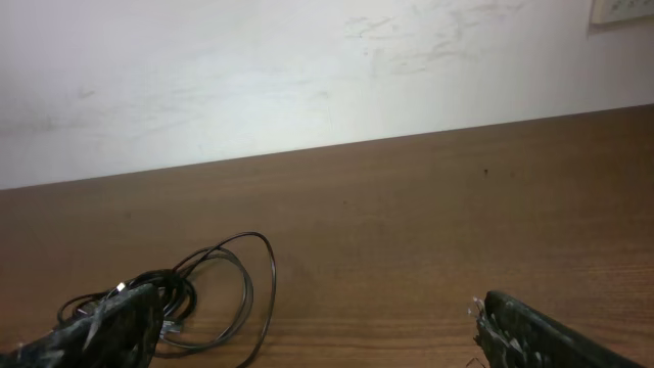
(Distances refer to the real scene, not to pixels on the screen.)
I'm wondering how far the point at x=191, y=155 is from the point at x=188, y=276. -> 35.8 cm
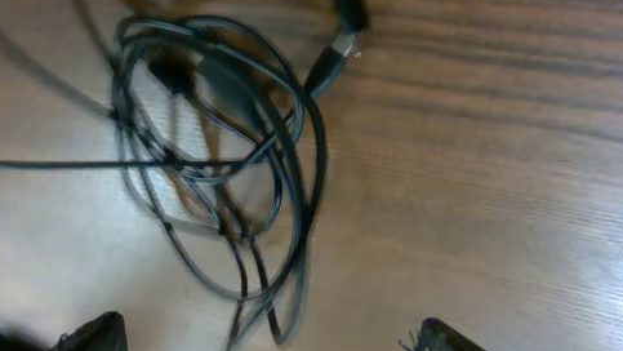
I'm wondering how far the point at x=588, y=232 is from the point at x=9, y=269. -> 42.3 cm
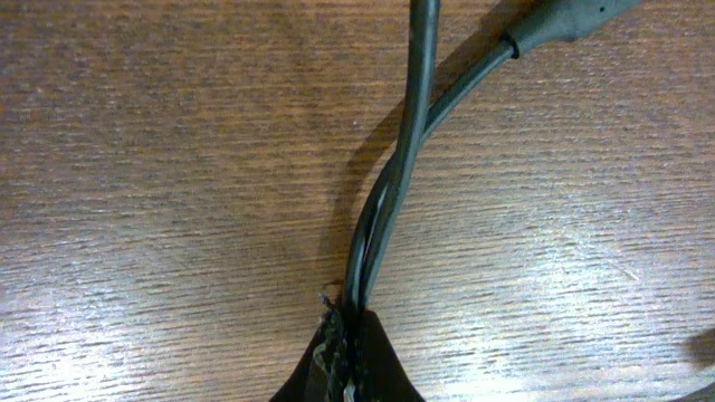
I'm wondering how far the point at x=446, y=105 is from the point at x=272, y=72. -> 4.0 cm
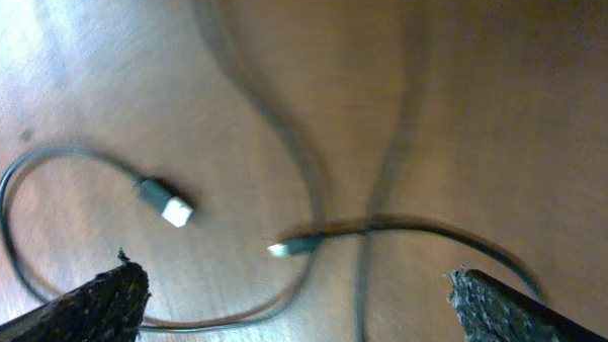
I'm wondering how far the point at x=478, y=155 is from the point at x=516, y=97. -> 3.3 cm
